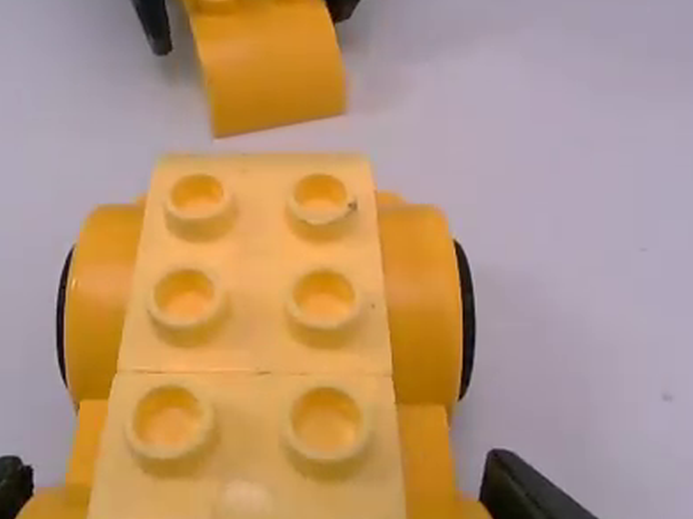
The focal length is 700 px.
Which way, left or right in the camera's view, would the yellow block @ <268, 50> move if kicked on the side turned away from the dark wheel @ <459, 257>?
[A] right [B] left
-> [A]
If the yellow block @ <268, 50> were nudged slightly to the left in the image, would the gap between it and the dark wheel in the photo shrink?
[A] yes [B] no
-> [B]
If a depth image from this camera shows near things brighter, would the yellow block @ <268, 50> appear darker than the dark wheel?
[A] yes [B] no
-> [A]
Would the dark wheel lead if the dark wheel and the yellow block @ <268, 50> got reeled in toward the camera together?
[A] yes [B] no
-> [A]
